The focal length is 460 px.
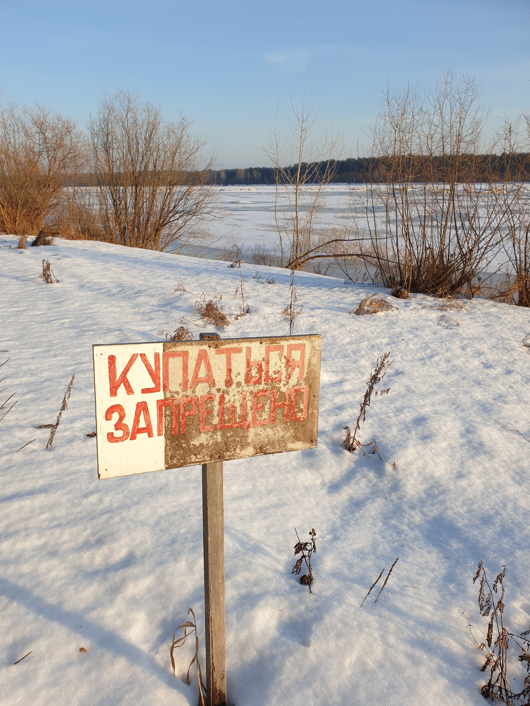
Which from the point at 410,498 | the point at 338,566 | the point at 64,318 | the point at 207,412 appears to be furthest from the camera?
the point at 64,318

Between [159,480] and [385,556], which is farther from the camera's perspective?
[159,480]

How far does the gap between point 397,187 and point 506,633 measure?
5523 mm

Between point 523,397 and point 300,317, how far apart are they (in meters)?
2.40

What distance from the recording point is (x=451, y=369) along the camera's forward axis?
416 centimetres

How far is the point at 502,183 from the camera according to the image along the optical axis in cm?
558

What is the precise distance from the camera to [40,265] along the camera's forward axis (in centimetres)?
750

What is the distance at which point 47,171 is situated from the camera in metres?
13.5

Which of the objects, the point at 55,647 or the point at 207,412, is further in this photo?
the point at 55,647

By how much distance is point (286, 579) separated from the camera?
2.07 m

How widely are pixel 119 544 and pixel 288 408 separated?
1285 millimetres

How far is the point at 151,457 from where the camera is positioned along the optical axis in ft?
4.23

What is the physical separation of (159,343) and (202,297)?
4478mm

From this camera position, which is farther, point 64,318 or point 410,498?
point 64,318

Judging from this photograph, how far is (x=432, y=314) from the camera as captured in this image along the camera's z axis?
217 inches

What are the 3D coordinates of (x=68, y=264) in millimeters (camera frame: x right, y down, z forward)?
(-3242, -1459, 7605)

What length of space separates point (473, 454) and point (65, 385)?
3034mm

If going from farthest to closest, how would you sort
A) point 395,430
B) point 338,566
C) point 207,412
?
point 395,430 > point 338,566 > point 207,412

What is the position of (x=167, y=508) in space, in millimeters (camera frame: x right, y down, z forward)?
(-518, 824, 2443)

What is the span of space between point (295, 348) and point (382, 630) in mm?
1248

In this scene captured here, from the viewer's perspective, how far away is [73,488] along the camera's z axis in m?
2.54

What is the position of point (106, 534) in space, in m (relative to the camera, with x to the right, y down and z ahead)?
(-0.77, 0.88, 2.23)

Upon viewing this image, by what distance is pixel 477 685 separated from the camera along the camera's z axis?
1.63 meters
